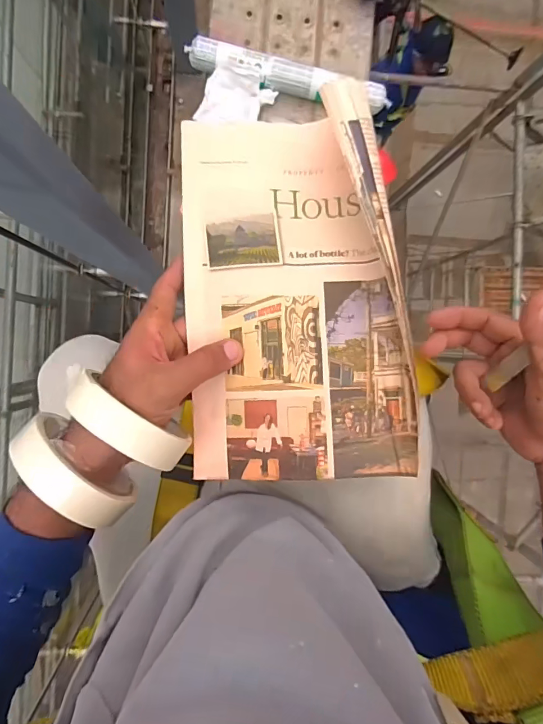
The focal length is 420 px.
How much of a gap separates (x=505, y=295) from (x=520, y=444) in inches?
91.11

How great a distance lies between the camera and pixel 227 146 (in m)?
0.339

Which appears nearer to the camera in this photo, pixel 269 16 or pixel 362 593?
pixel 362 593

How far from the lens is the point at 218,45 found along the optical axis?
717mm

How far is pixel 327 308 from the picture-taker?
32.7 cm

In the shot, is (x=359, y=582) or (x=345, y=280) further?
(x=345, y=280)

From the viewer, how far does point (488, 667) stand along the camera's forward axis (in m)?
0.225

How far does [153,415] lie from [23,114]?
678 mm

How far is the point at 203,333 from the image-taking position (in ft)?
1.053

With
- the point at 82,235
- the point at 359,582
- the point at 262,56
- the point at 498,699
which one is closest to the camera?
the point at 498,699

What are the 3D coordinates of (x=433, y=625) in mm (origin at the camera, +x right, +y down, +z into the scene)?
(149, 244, 392)

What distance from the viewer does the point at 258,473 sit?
1.044ft

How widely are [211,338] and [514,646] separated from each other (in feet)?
0.869

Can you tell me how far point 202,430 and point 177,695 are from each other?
17.9 centimetres

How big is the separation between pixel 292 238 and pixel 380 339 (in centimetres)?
10.4

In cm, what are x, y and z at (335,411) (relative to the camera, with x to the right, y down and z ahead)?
(4.8, 3.7, 31.9)

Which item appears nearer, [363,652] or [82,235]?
[363,652]

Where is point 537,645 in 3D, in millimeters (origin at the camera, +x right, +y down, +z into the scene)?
(142, 151, 226)

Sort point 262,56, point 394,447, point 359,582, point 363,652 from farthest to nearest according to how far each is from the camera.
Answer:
point 262,56 > point 394,447 > point 359,582 > point 363,652

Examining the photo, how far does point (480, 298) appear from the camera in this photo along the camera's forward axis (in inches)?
95.47

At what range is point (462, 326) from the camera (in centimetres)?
34.8

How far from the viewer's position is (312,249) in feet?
1.095

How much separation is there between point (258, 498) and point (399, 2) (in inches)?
34.75
